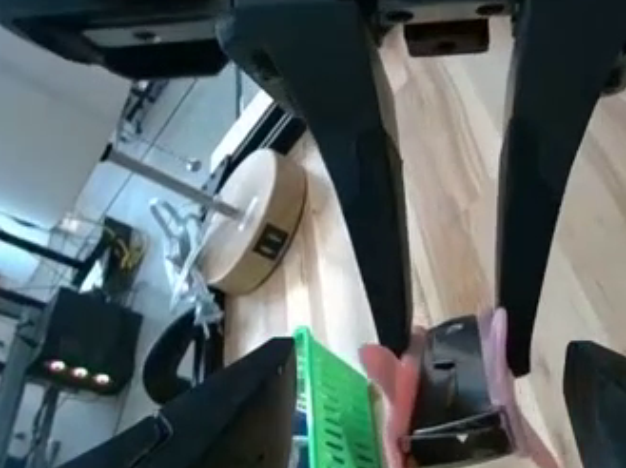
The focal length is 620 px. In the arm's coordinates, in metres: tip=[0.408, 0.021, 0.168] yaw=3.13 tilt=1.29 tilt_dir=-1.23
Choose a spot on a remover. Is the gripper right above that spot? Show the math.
Remover: pixel (451, 394)
Spot straight below the gripper: (444, 378)
Error right in the image ≈ 0.001 m
Error up in the image ≈ -0.004 m
Image right, in the arm's axes = (cos(yaw), sin(yaw)) = (cos(3.13), sin(3.13)) = (-1.000, 0.012)
Image up, in the arm's axes = (-sin(yaw), cos(yaw)) = (-0.012, -1.000)
Move = error right * image right + error up * image up = 0.001 * (-1.000, 0.012) + (-0.004) * (-0.012, -1.000) = (-0.001, 0.004) m
New position = tip + move = (0.408, 0.021) + (-0.001, 0.004) = (0.407, 0.025) m
Length of the move = sqrt((-0.001)^2 + 0.004^2) = 0.004 m
Lined up (within 0.02 m)? 0.004 < 0.02, so yes
